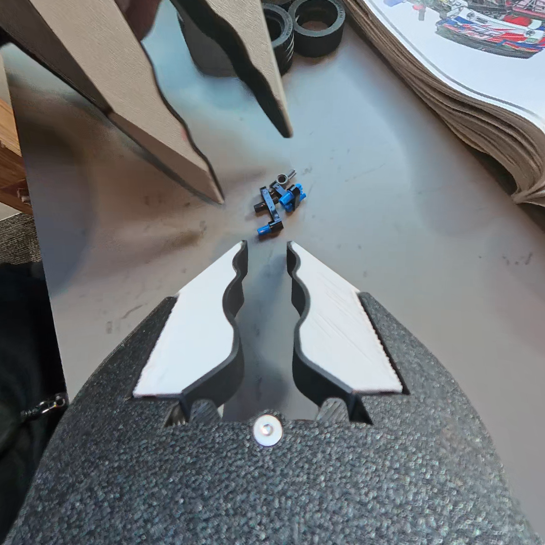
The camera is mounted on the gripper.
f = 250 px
How far does the surface at (x=491, y=308) lie from the point of view of this shot in mm? Answer: 148 millimeters
what depth is the surface at (x=407, y=158) at
I need it in mm. Answer: 170 millimeters
Do you think the surface at (x=510, y=34) or the surface at (x=201, y=160) is closer to the camera? Answer: The surface at (x=201, y=160)
please estimate depth for the surface at (x=289, y=50)
I need it in mm. Answer: 175 millimeters
